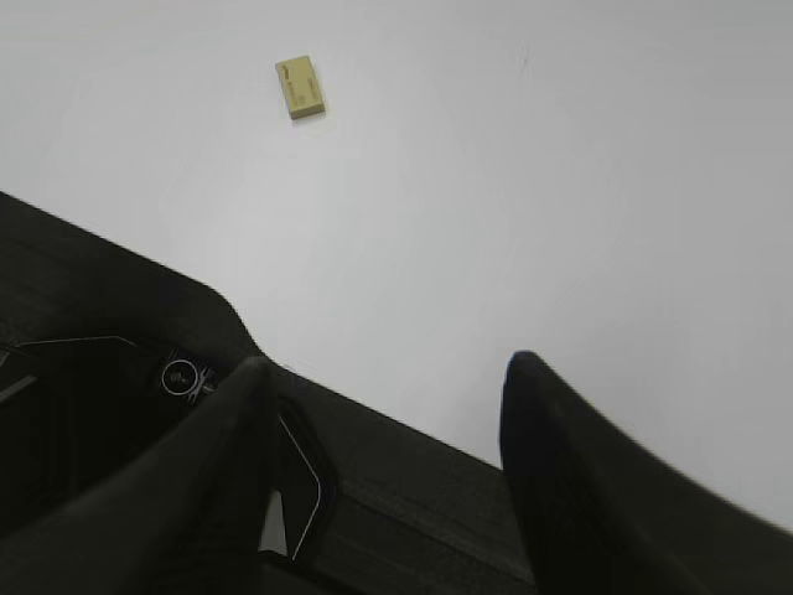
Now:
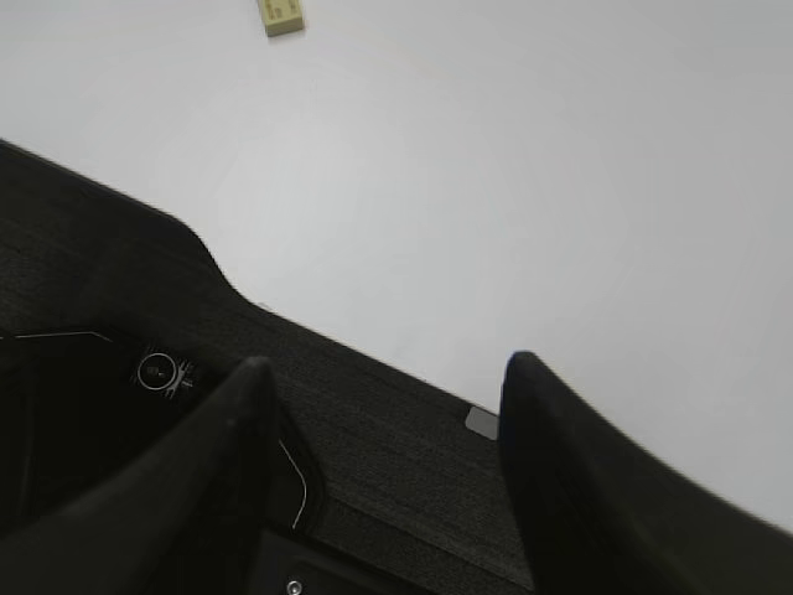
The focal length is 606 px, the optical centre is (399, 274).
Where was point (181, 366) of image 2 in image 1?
[202, 372]
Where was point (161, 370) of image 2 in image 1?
[184, 376]
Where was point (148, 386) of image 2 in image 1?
[171, 391]
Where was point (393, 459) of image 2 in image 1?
[403, 459]
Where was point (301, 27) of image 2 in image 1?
[322, 110]
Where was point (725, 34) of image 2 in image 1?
[714, 113]
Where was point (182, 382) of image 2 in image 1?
[203, 387]
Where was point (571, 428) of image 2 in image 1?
on the gripper
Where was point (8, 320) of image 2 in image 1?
[36, 323]
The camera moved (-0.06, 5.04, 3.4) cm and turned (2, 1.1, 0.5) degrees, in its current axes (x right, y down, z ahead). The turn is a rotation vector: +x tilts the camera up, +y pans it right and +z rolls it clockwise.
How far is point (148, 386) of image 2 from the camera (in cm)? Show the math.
Same point in image 1: (171, 391)
Lens distortion: small
Corrected for the turn = (171, 391) rotated by (-2, -1.1, -0.5) degrees = (157, 416)
Shift in y = 416 − 386 = 30 px
Pixels from centre = 416 − 274 = 142 px
Depth = (focal length × move down − pixels from centre × move ahead) ÷ shift = (606 × 5.04 − 142 × 3.4) ÷ 30 = (3054.24 − 482.8) ÷ 30 = 2571.44 ÷ 30 = 85.7 cm
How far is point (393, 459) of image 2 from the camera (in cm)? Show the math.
Same point in image 1: (403, 459)
Lens distortion: small
Corrected for the turn = (403, 459) rotated by (-2, -1.1, -0.5) degrees = (393, 482)
Shift in y = 482 − 459 = 23 px
Pixels from centre = 482 − 274 = 208 px
Depth = (focal length × move down − pixels from centre × move ahead) ÷ shift = (606 × 5.04 − 208 × 3.4) ÷ 23 = (3054.24 − 707.2) ÷ 23 = 2347.04 ÷ 23 = 102.0 cm
